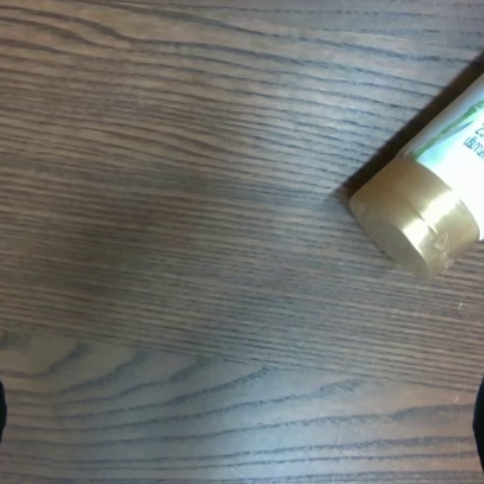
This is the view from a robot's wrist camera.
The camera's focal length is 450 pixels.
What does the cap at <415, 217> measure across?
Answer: 4.5 cm
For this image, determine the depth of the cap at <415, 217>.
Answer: 17.0 cm
